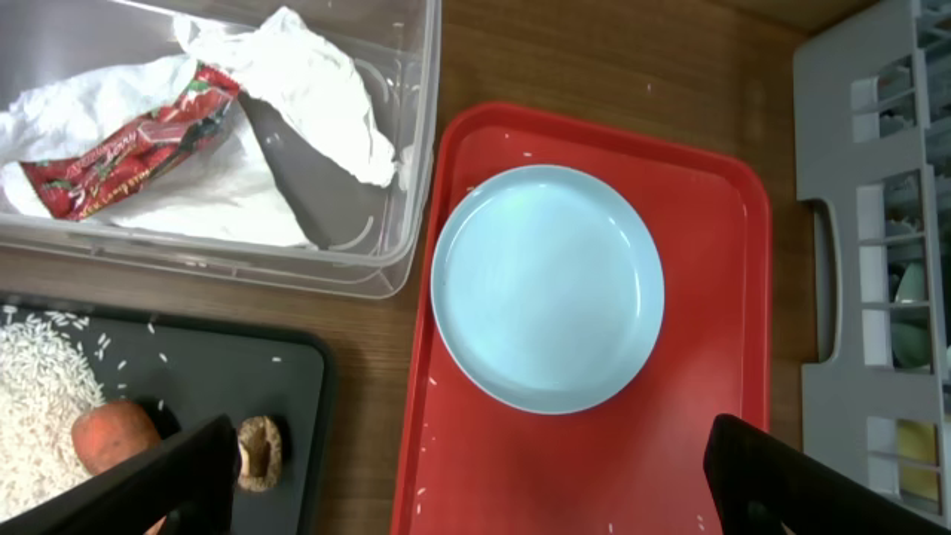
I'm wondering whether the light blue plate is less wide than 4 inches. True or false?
False
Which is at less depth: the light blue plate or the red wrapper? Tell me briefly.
The red wrapper is nearer the lens.
